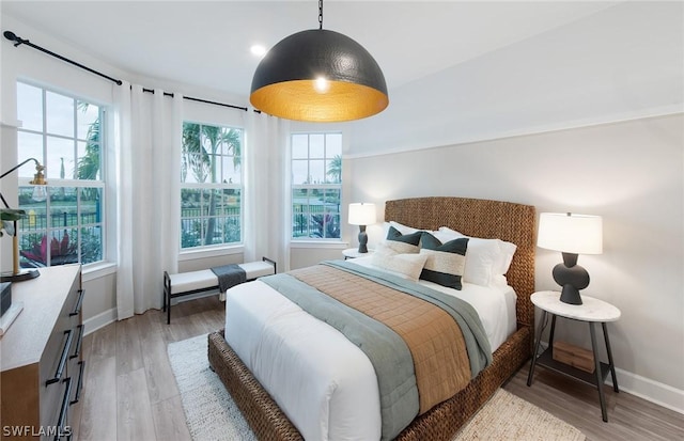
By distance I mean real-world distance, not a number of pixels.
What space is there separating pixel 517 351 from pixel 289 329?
6.19ft

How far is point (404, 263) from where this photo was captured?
253 centimetres

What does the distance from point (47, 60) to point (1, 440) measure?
10.0ft

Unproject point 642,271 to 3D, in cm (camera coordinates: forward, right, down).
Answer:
(204, 214, 36)

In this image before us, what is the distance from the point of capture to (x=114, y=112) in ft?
10.1

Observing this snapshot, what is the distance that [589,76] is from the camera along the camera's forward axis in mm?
2230

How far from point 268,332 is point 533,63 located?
305 centimetres

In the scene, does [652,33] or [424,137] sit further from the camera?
[424,137]

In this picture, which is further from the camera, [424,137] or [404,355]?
[424,137]

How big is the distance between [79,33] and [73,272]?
7.00 feet

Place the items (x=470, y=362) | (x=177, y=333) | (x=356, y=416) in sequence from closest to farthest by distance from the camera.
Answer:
(x=356, y=416)
(x=470, y=362)
(x=177, y=333)

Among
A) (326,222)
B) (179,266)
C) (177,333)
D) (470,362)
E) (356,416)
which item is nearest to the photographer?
(356,416)

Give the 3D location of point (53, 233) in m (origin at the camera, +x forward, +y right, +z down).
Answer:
(2.75, -2.76, 0.12)

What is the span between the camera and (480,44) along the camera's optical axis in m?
2.66

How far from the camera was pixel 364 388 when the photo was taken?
129cm

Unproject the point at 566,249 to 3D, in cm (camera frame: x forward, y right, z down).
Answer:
(201, 157, 20)

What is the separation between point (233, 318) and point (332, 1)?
238 cm

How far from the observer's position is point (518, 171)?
2.63 metres

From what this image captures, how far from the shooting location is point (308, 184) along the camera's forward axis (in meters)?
4.46

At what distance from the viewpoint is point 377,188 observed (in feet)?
13.2

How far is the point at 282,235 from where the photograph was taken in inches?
171

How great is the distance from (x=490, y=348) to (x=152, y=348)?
9.31 feet

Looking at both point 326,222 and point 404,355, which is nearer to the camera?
point 404,355
